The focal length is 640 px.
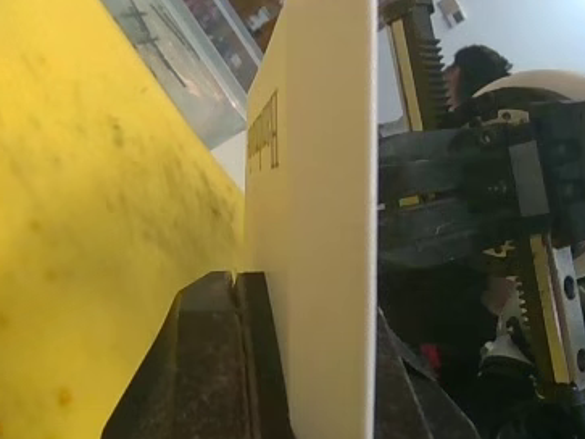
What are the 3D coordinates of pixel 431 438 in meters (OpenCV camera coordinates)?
(0.013, 0.021, 0.063)

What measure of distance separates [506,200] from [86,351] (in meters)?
0.132

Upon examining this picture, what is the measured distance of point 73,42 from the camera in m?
0.327

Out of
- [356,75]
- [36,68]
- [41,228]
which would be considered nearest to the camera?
[356,75]

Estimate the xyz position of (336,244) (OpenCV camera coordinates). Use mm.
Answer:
(4, 2, 60)

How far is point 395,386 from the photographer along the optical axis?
6.8cm

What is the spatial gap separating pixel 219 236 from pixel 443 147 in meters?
0.219

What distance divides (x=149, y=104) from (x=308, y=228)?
33.9cm

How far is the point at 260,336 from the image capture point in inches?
2.76

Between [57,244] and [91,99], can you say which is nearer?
[57,244]

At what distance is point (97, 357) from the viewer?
0.665 feet

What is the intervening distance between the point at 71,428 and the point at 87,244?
0.082m

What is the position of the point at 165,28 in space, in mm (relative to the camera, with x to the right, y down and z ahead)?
(-89, -134, 442)

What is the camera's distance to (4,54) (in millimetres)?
257

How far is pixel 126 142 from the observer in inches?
12.63

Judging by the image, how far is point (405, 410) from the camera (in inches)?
2.58

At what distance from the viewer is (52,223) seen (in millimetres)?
221

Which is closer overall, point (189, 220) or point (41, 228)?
point (41, 228)

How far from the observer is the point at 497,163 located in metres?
0.165

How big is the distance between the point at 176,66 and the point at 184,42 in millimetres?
17

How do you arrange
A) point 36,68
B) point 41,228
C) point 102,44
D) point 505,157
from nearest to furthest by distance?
point 505,157 < point 41,228 < point 36,68 < point 102,44

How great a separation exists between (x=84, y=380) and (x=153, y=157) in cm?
17.3

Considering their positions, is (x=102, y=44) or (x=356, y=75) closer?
(x=356, y=75)
